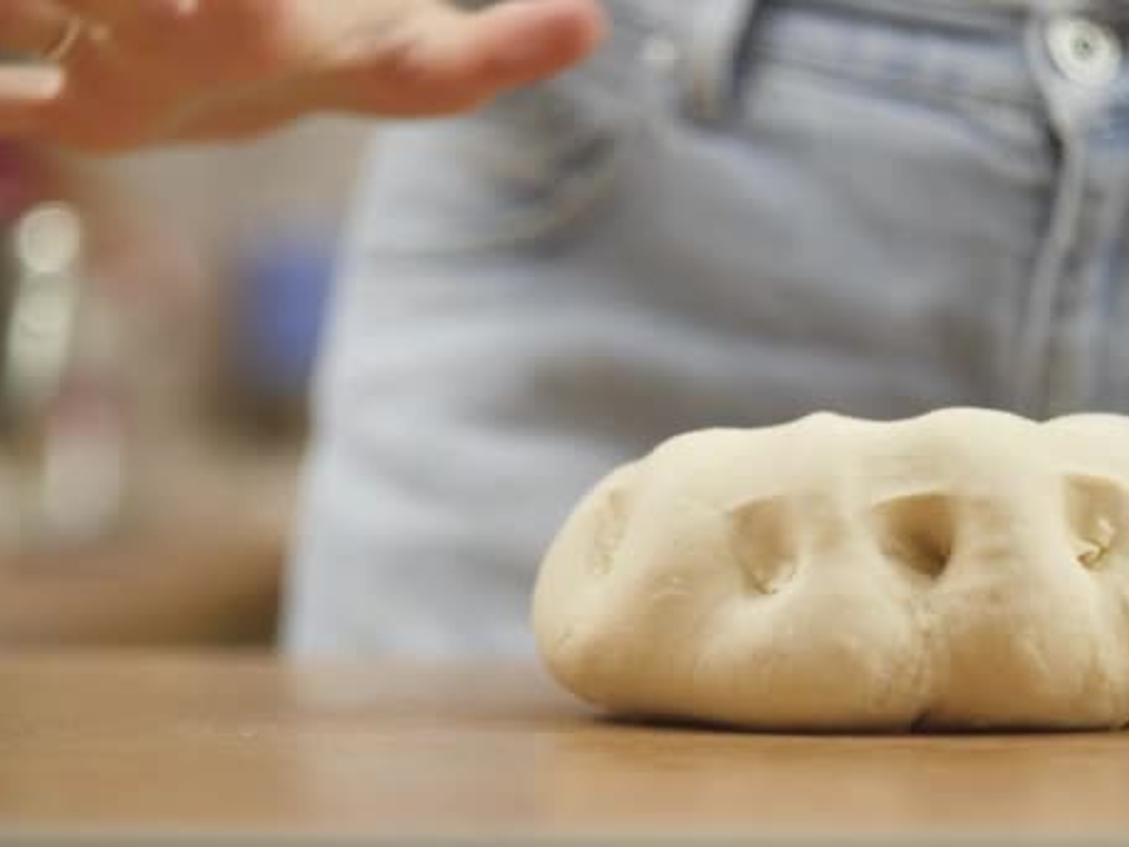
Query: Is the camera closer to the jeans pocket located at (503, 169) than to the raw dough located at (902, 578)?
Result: Nope
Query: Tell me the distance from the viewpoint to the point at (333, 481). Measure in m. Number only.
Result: 0.991
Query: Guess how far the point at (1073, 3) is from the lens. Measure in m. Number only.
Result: 0.921
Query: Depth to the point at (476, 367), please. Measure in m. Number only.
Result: 0.963
